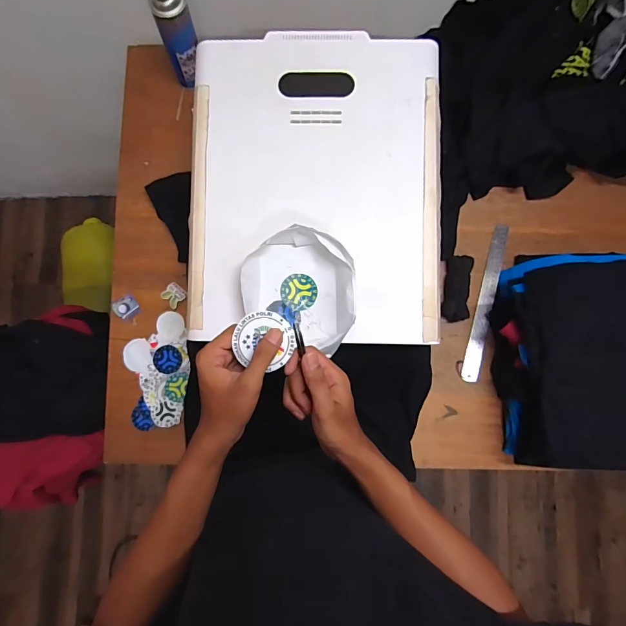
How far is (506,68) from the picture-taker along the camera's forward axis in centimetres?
71.7

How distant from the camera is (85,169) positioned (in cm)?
174.9

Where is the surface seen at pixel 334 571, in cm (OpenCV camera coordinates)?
(2.2, 28.6, 38.4)

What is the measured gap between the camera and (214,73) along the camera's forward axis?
0.618m

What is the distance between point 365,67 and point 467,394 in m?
0.607

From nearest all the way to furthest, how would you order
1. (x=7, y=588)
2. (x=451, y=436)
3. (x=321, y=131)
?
(x=321, y=131) < (x=451, y=436) < (x=7, y=588)

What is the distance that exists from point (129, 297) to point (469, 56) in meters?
0.804

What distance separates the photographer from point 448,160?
76.7 centimetres

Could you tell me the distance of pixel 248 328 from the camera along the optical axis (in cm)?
37.6

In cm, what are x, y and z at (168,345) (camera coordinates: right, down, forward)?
(-28.9, 6.5, 69.8)

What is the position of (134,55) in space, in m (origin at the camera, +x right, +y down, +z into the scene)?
(-0.391, -0.557, 0.804)

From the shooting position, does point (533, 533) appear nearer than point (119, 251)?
No

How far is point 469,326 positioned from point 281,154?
1.582 ft

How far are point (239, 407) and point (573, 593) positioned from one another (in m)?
1.840

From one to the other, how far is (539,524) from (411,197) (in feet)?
5.070

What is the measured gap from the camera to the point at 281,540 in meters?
0.397

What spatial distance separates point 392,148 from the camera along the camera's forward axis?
0.615 m

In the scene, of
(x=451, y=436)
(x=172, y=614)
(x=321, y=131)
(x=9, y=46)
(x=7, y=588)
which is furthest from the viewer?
(x=9, y=46)

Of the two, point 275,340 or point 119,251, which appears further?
point 119,251

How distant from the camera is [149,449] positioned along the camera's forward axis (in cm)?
69.9

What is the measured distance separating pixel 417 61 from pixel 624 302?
2.048ft

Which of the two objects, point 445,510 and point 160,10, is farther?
point 445,510

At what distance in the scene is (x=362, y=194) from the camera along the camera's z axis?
1.966ft
